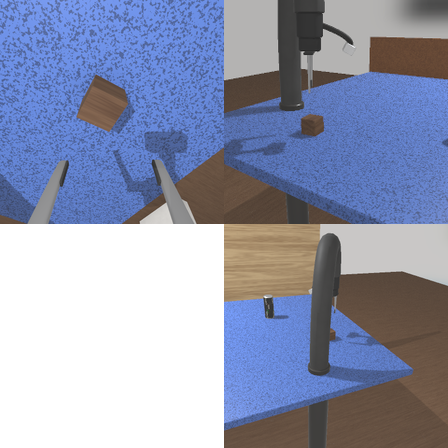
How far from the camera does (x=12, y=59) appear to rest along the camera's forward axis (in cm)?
21.0

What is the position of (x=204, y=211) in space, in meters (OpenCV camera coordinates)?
(0.948, 1.021, 1.708)

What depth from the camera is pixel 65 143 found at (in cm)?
27.6

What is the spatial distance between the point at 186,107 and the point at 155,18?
130mm

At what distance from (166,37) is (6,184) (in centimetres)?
37.4

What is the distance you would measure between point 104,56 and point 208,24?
128 mm

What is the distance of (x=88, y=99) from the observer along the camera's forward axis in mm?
190

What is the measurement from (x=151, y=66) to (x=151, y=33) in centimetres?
4.0

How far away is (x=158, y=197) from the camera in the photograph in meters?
1.582

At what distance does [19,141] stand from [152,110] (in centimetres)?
21.9

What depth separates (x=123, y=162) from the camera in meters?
0.299

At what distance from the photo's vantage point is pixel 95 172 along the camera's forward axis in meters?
0.310

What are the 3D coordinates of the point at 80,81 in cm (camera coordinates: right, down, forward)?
(-4.3, -4.1, 22.6)

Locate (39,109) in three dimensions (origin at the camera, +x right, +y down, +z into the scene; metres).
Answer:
(-0.107, -0.005, 0.245)

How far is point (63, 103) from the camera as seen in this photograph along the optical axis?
241mm

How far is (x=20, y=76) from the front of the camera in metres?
0.221

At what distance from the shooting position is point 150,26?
0.196 m

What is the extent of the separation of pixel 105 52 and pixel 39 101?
11.8 cm
